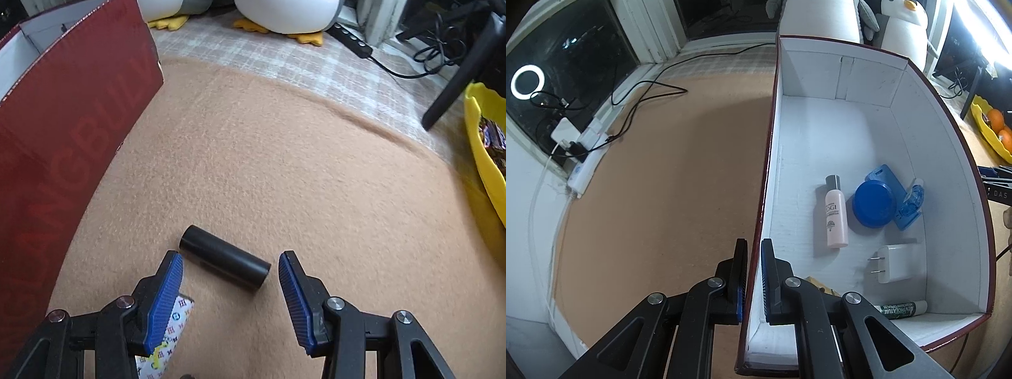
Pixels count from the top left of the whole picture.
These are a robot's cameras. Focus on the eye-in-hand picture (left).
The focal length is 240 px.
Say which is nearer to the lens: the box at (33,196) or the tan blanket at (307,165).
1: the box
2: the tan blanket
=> 1
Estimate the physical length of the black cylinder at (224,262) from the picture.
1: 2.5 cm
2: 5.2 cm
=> 2
